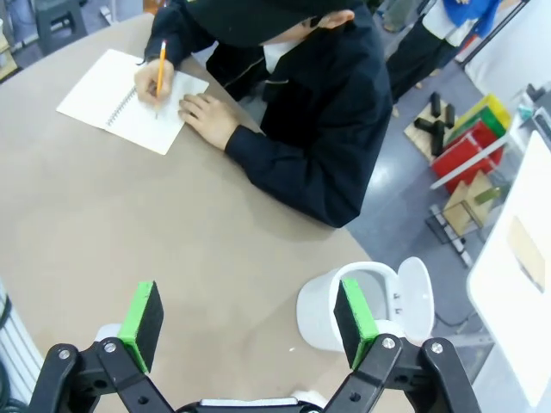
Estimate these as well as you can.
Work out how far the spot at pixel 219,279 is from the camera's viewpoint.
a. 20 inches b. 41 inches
a. 20 inches
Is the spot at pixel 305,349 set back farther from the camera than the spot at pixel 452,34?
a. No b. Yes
a. No
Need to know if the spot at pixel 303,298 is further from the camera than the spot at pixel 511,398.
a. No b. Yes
a. No
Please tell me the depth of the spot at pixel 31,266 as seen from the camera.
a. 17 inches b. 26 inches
a. 17 inches
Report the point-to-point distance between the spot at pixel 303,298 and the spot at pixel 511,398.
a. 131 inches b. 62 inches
b. 62 inches
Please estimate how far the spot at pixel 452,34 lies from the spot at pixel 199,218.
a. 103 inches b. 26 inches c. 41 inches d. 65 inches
d. 65 inches
